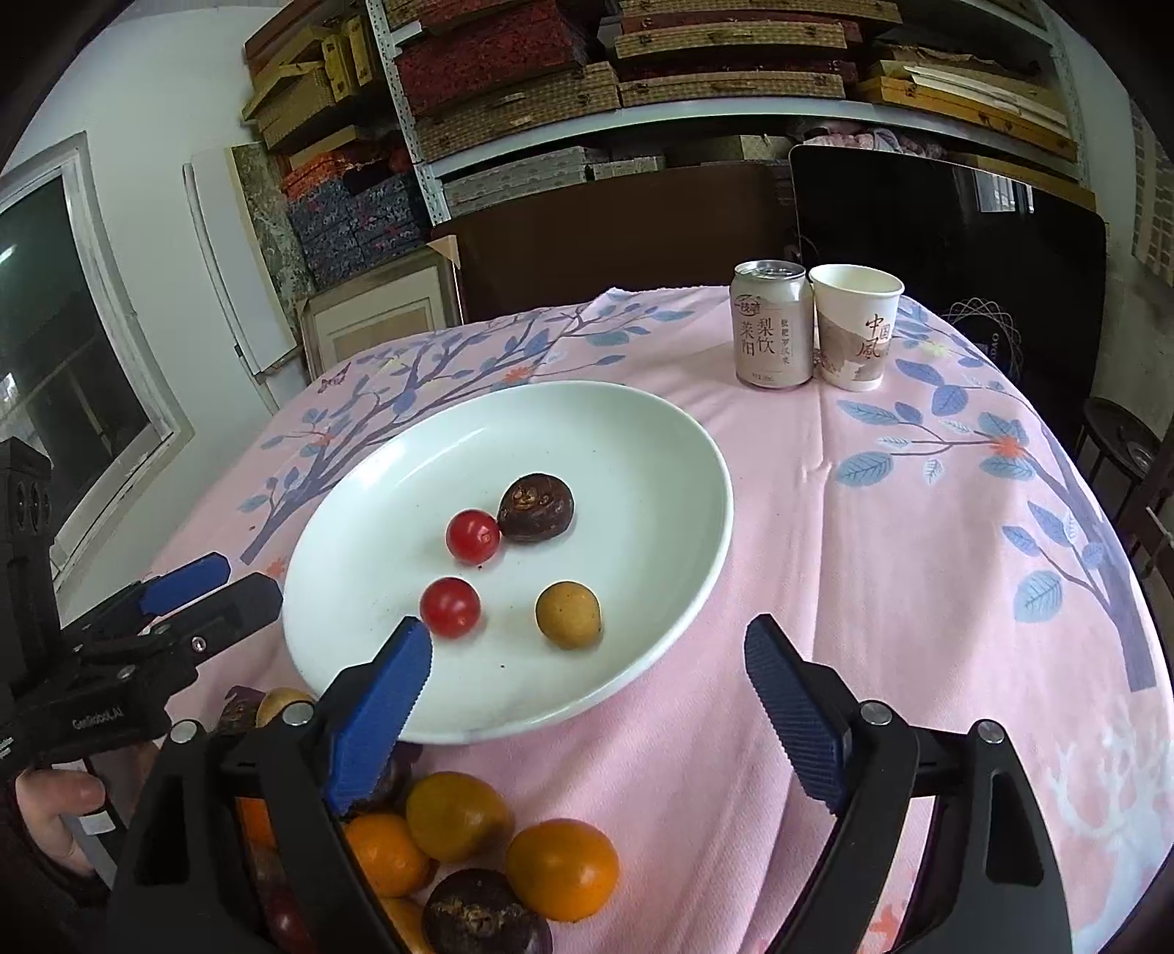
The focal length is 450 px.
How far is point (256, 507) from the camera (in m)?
0.366
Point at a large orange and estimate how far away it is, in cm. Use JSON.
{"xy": [560, 866], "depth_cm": 10.4}
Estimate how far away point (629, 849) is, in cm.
12.6
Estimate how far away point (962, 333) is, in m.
0.755
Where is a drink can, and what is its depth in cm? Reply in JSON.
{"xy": [772, 306], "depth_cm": 27.5}
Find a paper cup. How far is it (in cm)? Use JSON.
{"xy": [858, 299], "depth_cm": 24.0}
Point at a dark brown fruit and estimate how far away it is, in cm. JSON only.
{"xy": [536, 511], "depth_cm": 23.2}
